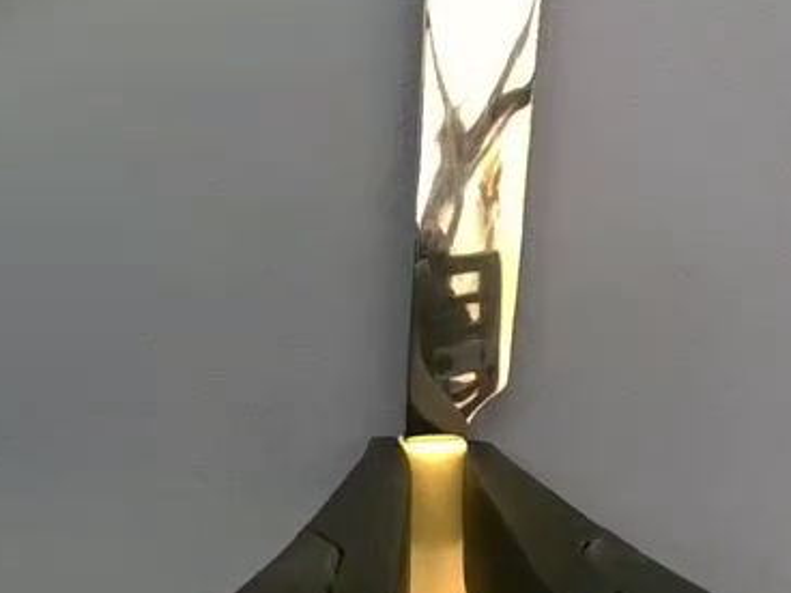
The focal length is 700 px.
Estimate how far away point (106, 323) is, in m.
0.107
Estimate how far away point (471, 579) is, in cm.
8.7
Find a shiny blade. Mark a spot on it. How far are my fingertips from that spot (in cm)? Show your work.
Where the fingertips would meet: pixel (434, 470), depth ≈ 11.0 cm
Shiny blade: pixel (480, 84), depth ≈ 9.3 cm
Ahead = object depth - fingertip depth = 9.3 - 11.0 = -1.7 cm
Right of the fingertips ≈ 0.5 cm
Down from the fingertips ≈ -5.4 cm
Distance = √(ahead² + right² + down²) = √((-1.7)² + 0.5² + (-5.4)²) = 5.7 cm
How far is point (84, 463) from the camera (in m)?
0.113
